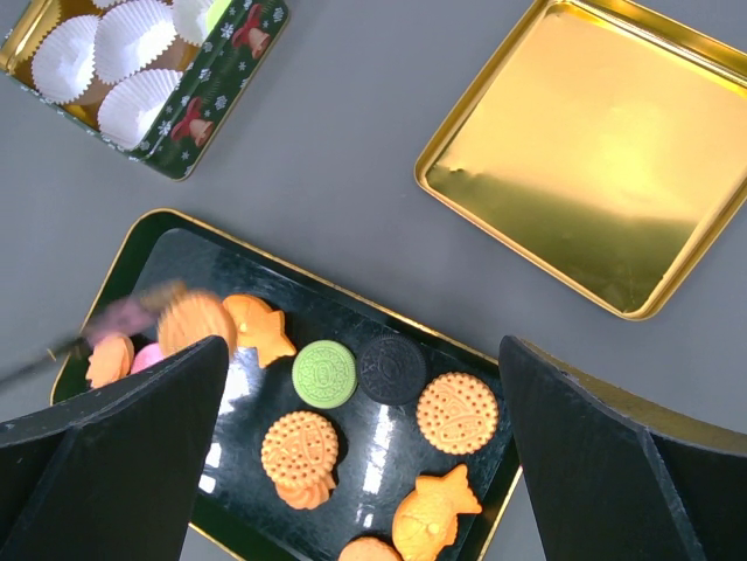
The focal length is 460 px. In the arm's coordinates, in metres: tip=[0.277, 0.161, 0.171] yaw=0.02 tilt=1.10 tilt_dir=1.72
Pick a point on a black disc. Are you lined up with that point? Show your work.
Black disc: at (392, 371)
Where the gripper would land, going straight down: (416, 364)
Offset right in the image ≈ -0.014 m
Offset up in the image ≈ -0.005 m
Image right, in the arm's axes = (cos(yaw), sin(yaw)) = (cos(0.02), sin(0.02)) = (1.000, 0.020)
Image up, in the arm's axes = (-sin(yaw), cos(yaw)) = (-0.020, 1.000)
Move = offset right · image right + offset up · image up = -0.014 · (1.000, 0.020) + (-0.005) · (-0.020, 1.000) = (-0.014, -0.005) m
Target = tip + move = (0.277, 0.161) + (-0.014, -0.005) = (0.263, 0.156) m
Length of the move = √((-0.014)² + (-0.005)²) = 0.015 m
Lined up (within 0.02 m)? 0.015 < 0.02, so yes
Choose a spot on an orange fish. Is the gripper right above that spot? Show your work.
Orange fish: at (260, 326)
Where the gripper would land, going straight down: (416, 364)
Offset right in the image ≈ -0.105 m
Offset up in the image ≈ 0.025 m
Image right, in the arm's axes = (cos(yaw), sin(yaw)) = (cos(0.02), sin(0.02)) = (1.000, 0.020)
Image up, in the arm's axes = (-sin(yaw), cos(yaw)) = (-0.020, 1.000)
Move = offset right · image right + offset up · image up = -0.105 · (1.000, 0.020) + 0.025 · (-0.020, 1.000) = (-0.105, 0.023) m
Target = tip + move = (0.277, 0.161) + (-0.105, 0.023) = (0.172, 0.184) m
Length of the move = √((-0.105)² + 0.023²) = 0.107 m
Lined up (within 0.02 m)? 0.107 ≥ 0.02, so no
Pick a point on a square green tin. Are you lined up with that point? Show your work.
Square green tin: at (218, 69)
Where the gripper would land, going straight down: (416, 364)
Offset right in the image ≈ -0.137 m
Offset up in the image ≈ 0.209 m
Image right, in the arm's axes = (cos(yaw), sin(yaw)) = (cos(0.02), sin(0.02)) = (1.000, 0.020)
Image up, in the arm's axes = (-sin(yaw), cos(yaw)) = (-0.020, 1.000)
Move = offset right · image right + offset up · image up = -0.137 · (1.000, 0.020) + 0.209 · (-0.020, 1.000) = (-0.141, 0.206) m
Target = tip + move = (0.277, 0.161) + (-0.141, 0.206) = (0.136, 0.367) m
Length of the move = √((-0.141)² + 0.206²) = 0.250 m
Lined up (within 0.02 m)? 0.250 ≥ 0.02, so no
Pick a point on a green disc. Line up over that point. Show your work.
Green disc: at (325, 365)
Where the gripper would land, going straight down: (416, 364)
Offset right in the image ≈ -0.060 m
Offset up in the image ≈ -0.001 m
Image right, in the arm's axes = (cos(yaw), sin(yaw)) = (cos(0.02), sin(0.02)) = (1.000, 0.020)
Image up, in the arm's axes = (-sin(yaw), cos(yaw)) = (-0.020, 1.000)
Move = offset right · image right + offset up · image up = -0.060 · (1.000, 0.020) + (-0.001) · (-0.020, 1.000) = (-0.060, -0.002) m
Target = tip + move = (0.277, 0.161) + (-0.060, -0.002) = (0.217, 0.159) m
Length of the move = √((-0.060)² + (-0.002)²) = 0.060 m
Lined up before the move (within 0.02 m)? 0.060 ≥ 0.02, so no
